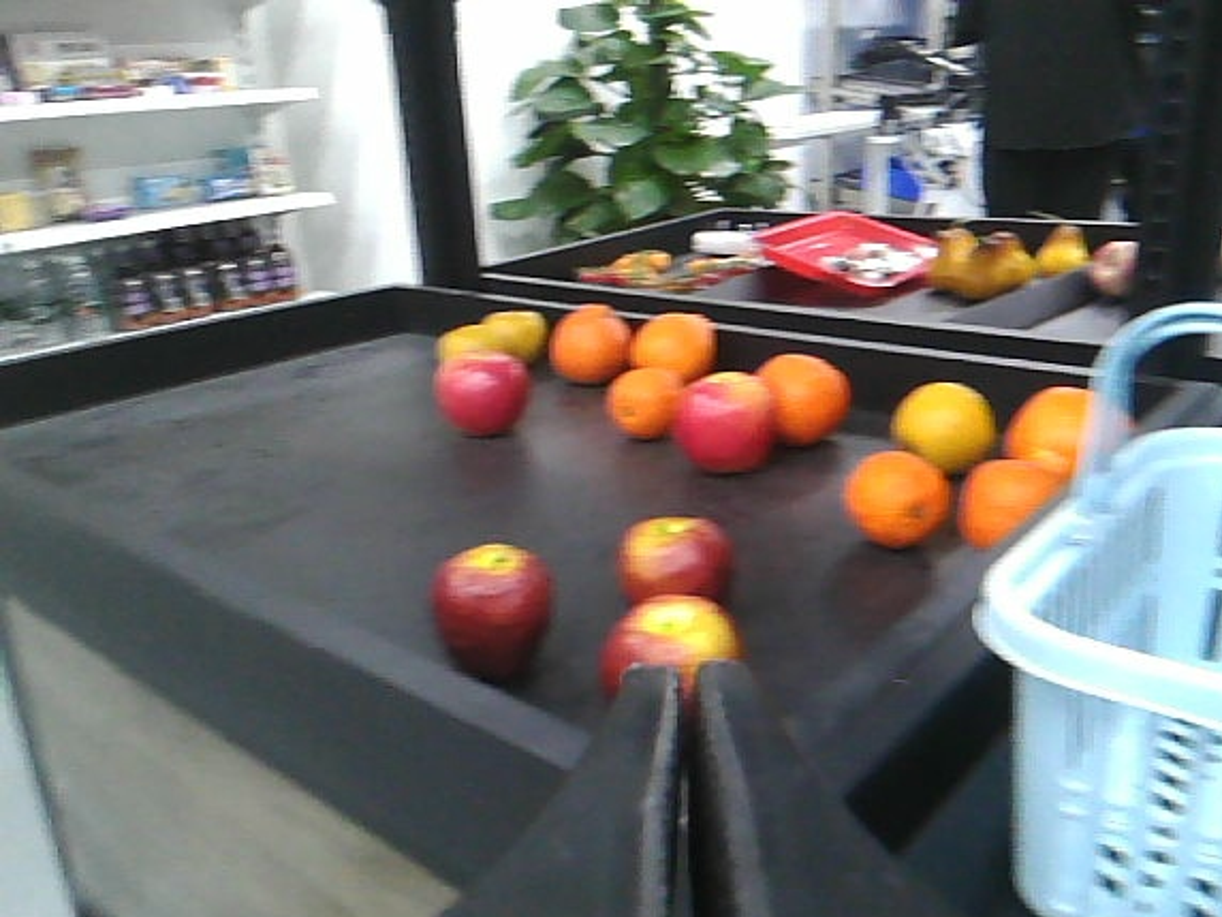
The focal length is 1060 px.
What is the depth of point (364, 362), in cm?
144.2
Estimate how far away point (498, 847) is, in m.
0.507
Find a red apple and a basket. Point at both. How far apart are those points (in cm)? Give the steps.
Red apple: pixel (492, 593), depth ≈ 62.3 cm
Basket: pixel (1176, 618), depth ≈ 59.9 cm
Offset across the image ≈ 39.0 cm
Depth offset = 62.3 − 59.9 = 2.4 cm
Straight-line distance = √(offset across the image² + depth offset²) = √(39.0² + 2.4²) = 39.1 cm
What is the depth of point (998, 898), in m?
0.460
